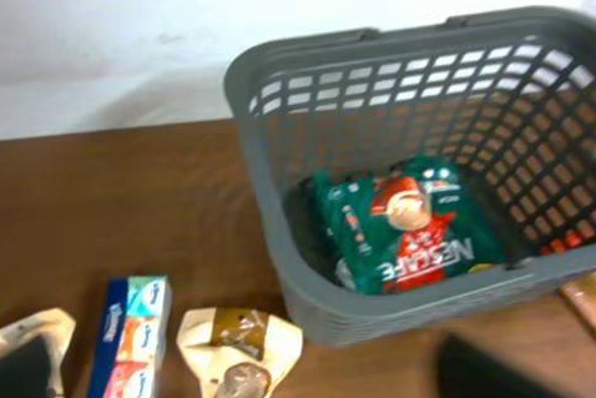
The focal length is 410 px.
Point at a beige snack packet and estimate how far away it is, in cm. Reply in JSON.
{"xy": [232, 338], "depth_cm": 48.1}
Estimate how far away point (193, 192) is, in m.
0.66
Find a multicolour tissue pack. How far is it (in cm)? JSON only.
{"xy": [129, 347], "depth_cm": 46.4}
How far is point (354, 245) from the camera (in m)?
0.49
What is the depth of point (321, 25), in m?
0.62
